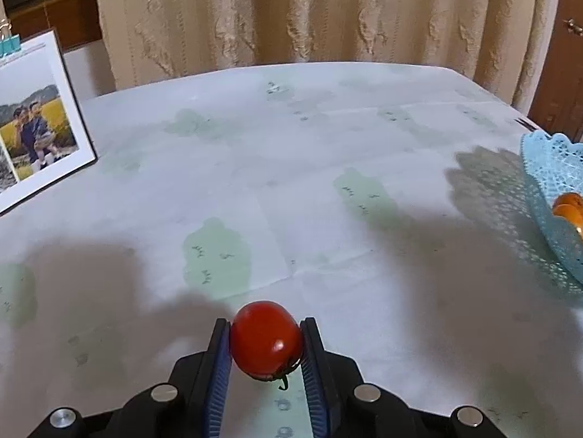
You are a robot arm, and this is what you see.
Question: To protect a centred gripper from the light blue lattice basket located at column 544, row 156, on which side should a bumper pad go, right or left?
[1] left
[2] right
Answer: [2] right

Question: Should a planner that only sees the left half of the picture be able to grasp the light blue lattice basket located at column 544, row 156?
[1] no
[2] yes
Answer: [1] no

